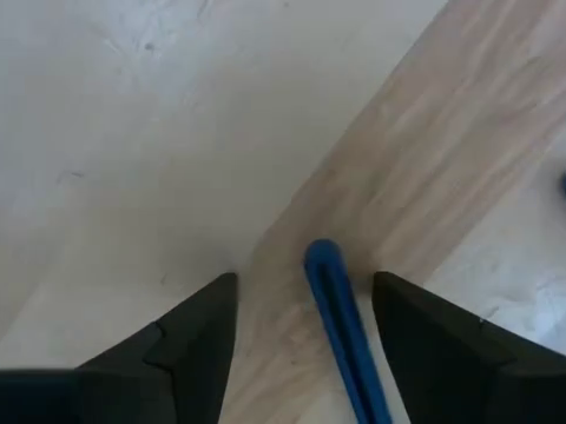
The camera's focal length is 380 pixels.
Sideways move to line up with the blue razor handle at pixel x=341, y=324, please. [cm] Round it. right: 1
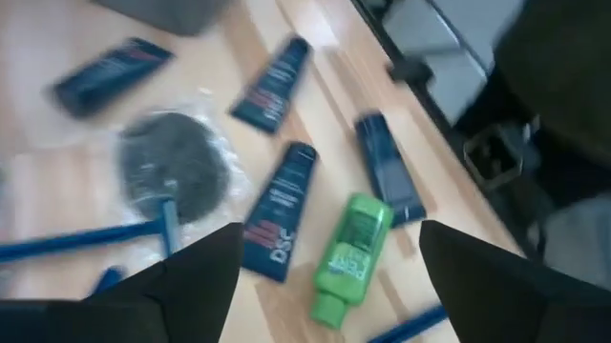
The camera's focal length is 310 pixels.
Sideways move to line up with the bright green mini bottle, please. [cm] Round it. right: 2
